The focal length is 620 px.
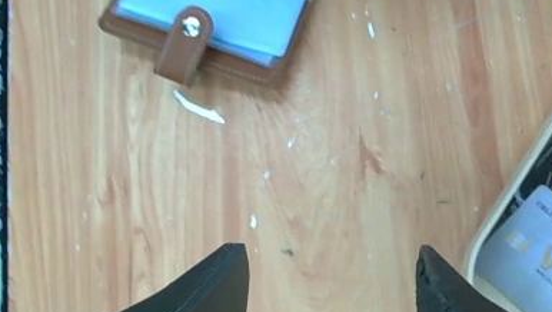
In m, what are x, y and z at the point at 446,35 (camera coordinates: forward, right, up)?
(0.341, 0.097, 0.068)

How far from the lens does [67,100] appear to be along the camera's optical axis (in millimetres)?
369

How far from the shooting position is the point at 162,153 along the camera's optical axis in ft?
1.159

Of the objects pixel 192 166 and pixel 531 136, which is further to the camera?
pixel 192 166

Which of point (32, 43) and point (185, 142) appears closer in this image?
point (185, 142)

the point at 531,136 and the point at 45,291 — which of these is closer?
the point at 531,136

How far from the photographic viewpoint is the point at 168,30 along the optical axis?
34.0 centimetres

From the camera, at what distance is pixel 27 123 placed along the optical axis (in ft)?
1.213

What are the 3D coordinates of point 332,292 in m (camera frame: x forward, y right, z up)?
(0.323, 0.030, -0.072)

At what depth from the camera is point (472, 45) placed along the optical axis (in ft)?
1.107

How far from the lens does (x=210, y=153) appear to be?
34.9cm

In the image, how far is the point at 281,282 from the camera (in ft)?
1.077

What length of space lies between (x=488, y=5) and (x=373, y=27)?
0.218 ft

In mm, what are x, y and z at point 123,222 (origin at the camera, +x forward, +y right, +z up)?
(349, -82, -37)

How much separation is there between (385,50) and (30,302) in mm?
239

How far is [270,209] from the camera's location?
0.337 meters

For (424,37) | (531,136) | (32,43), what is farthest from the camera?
(32,43)

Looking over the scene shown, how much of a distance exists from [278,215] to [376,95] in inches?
3.38

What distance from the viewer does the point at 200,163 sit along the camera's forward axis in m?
0.349

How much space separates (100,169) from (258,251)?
0.330 ft

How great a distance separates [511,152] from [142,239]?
0.678 ft

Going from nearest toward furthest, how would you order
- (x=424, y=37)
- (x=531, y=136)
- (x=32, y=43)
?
(x=531, y=136) → (x=424, y=37) → (x=32, y=43)

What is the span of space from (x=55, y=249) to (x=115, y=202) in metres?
0.041
